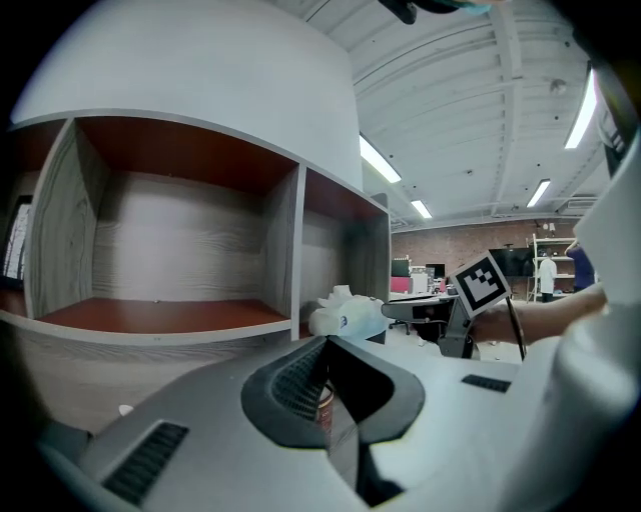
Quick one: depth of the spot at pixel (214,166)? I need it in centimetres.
Around 16.9 centimetres

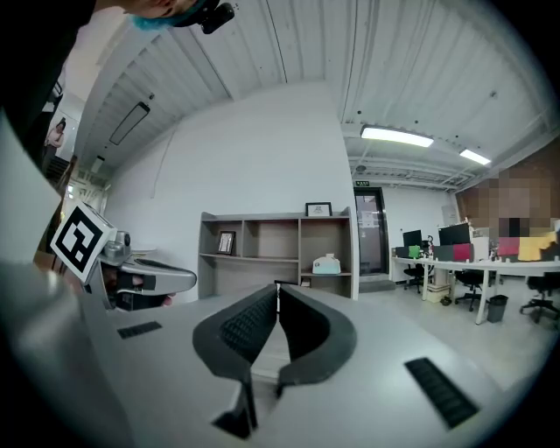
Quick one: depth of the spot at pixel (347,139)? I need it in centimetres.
Around 188.8 centimetres

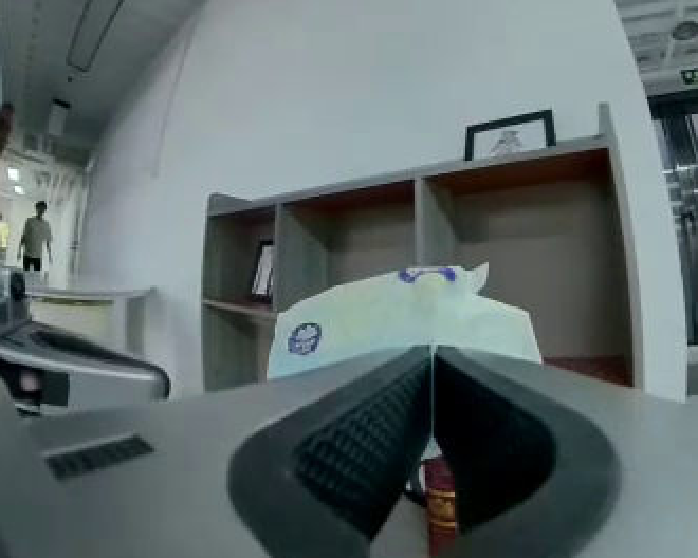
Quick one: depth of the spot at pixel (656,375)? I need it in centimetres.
Around 31.4 centimetres

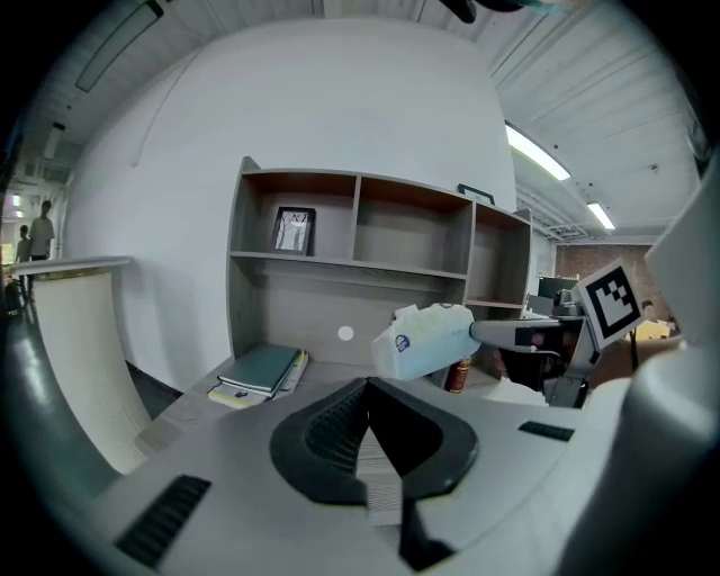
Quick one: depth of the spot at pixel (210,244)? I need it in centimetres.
Around 47.1 centimetres

